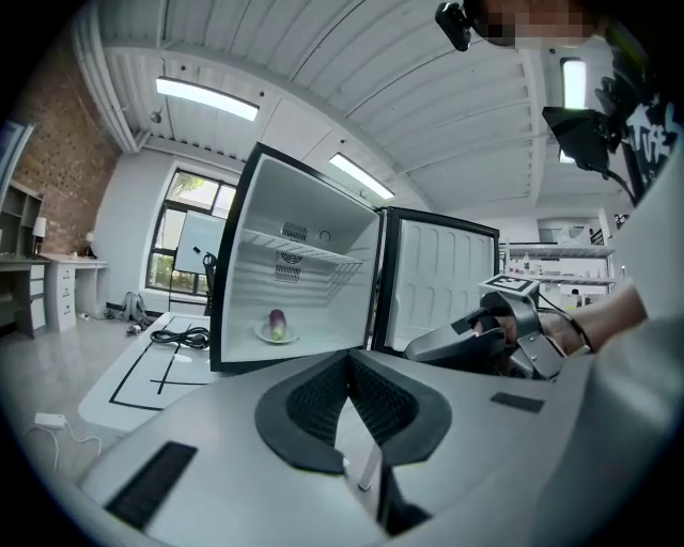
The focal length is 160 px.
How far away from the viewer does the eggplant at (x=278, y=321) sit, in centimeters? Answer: 42.9 centimeters
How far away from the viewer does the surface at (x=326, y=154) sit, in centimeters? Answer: 216.7 centimeters
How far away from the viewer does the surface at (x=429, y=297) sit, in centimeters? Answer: 45.5 centimeters
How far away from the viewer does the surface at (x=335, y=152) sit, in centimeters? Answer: 210.4 centimeters
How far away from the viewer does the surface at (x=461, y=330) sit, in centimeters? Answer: 14.2 centimeters
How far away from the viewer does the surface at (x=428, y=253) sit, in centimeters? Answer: 46.6 centimeters
